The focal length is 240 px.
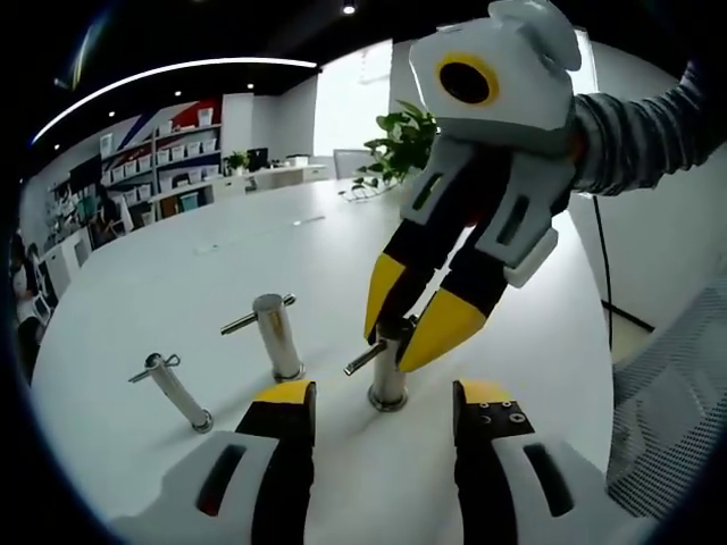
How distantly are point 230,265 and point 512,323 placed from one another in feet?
1.238

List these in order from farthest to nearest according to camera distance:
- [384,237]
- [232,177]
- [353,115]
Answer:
[353,115] > [232,177] > [384,237]

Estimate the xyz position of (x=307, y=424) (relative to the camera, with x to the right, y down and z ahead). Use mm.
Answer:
(-27, 54, 75)

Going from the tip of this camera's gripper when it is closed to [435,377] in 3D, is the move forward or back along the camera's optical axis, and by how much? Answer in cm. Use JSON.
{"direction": "forward", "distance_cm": 4.9}

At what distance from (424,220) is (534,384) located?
15.7 cm

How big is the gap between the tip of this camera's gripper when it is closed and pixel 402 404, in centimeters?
3.9

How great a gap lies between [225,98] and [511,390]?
19.953 ft

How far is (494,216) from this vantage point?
3.93 inches

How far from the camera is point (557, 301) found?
25.6 centimetres

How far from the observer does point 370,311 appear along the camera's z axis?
128 mm

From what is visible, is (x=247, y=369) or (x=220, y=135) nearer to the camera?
(x=247, y=369)

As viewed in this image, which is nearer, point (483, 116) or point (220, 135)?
point (483, 116)

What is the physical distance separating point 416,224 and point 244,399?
6.30 inches

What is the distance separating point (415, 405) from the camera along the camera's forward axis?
143 mm

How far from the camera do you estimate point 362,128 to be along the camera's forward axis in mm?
3037

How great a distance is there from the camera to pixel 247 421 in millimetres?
69

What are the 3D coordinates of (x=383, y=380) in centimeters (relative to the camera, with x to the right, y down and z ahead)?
(0.3, 5.9, 13.0)

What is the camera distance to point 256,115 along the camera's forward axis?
3.999 meters

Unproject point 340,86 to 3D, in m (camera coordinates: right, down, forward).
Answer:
(-0.637, -3.148, 2.998)

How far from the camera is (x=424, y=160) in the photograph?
0.675 meters

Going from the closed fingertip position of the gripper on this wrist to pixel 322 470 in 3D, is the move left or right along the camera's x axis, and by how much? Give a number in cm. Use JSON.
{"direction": "left", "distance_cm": 3.5}

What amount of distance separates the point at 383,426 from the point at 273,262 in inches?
10.58

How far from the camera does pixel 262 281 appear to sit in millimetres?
274

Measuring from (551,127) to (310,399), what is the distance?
152mm

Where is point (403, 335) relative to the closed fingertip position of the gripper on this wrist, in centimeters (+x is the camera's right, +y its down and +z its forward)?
(0.9, -3.0, 0.1)

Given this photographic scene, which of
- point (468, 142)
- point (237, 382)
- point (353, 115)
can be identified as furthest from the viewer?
point (353, 115)

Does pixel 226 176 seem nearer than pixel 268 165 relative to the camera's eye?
Yes
